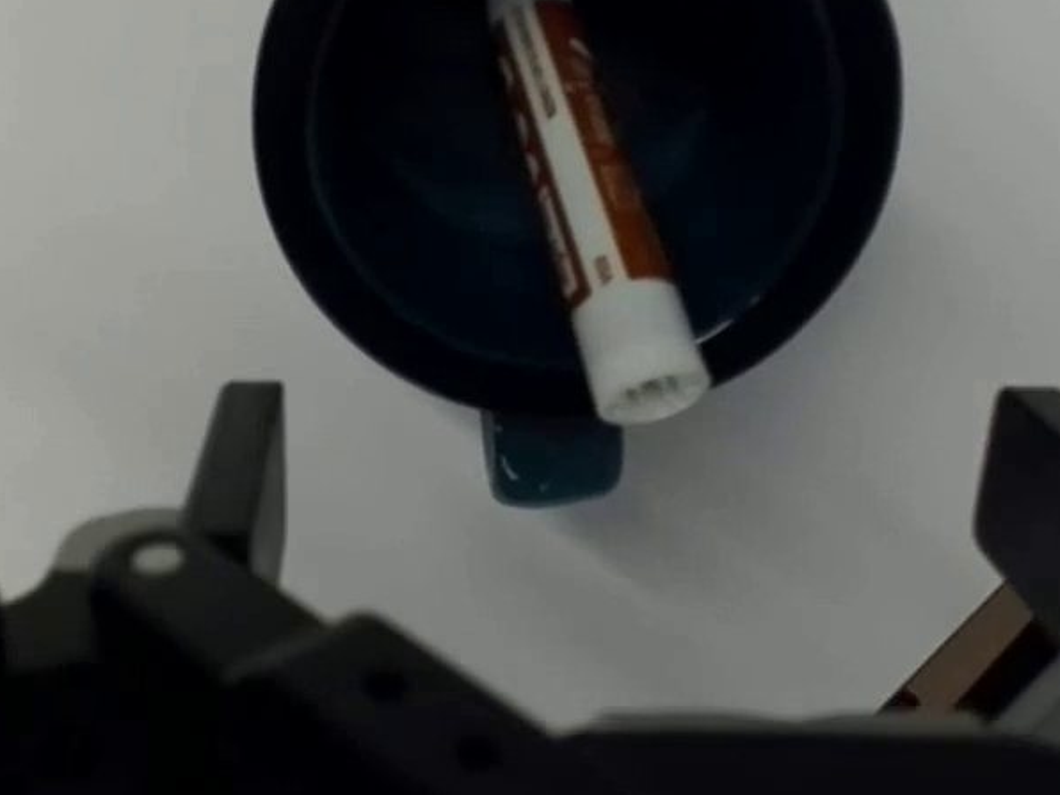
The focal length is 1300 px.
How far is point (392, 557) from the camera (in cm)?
33.0
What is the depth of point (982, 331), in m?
0.306
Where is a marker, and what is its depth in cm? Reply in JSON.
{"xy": [586, 155], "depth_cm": 21.6}
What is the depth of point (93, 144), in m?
0.302
